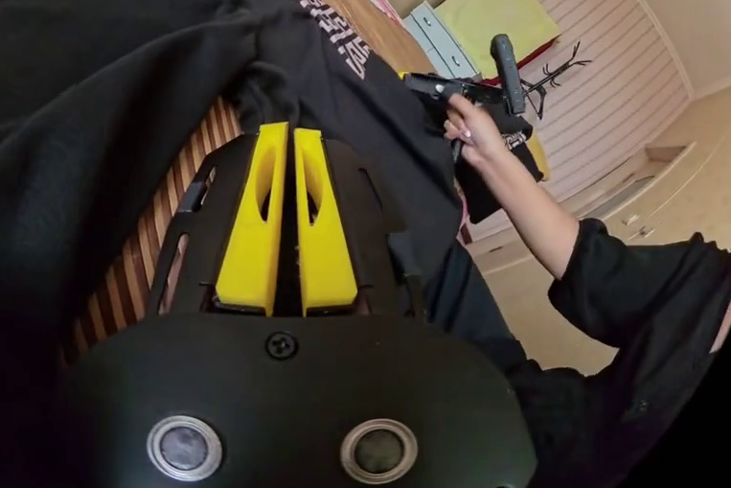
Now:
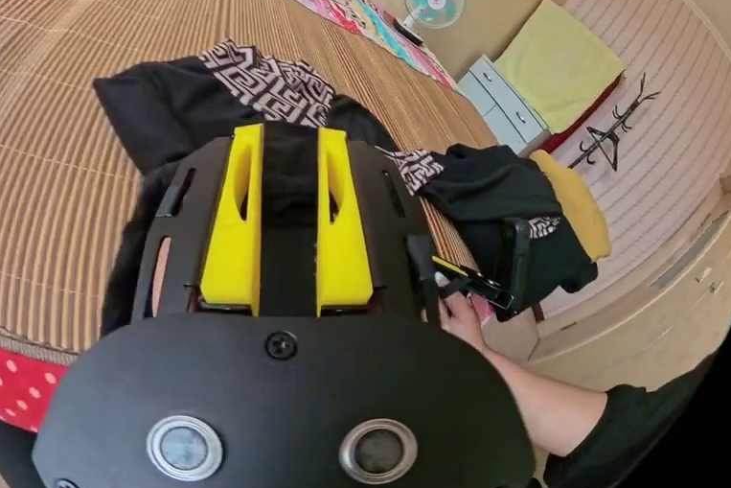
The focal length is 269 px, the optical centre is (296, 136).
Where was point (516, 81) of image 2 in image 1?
[455, 28]
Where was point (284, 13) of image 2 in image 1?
out of view
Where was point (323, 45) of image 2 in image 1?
out of view
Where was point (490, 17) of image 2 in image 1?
out of view
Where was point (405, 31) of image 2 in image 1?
out of view
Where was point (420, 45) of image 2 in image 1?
out of view
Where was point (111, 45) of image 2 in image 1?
out of view
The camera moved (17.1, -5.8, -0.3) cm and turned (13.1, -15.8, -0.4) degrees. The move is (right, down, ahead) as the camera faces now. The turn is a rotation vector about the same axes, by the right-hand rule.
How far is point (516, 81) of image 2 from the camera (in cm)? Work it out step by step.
Same point in image 1: (455, 28)
Lens distortion: too large to triangulate
Depth ≈ 209.3 cm
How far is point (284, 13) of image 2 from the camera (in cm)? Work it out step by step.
Same point in image 1: out of view, so can't triangulate
Depth ≈ 75.8 cm
